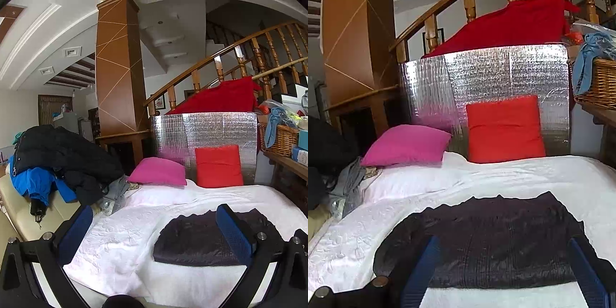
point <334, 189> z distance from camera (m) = 0.876
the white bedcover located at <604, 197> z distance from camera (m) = 0.628
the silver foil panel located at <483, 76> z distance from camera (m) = 1.243
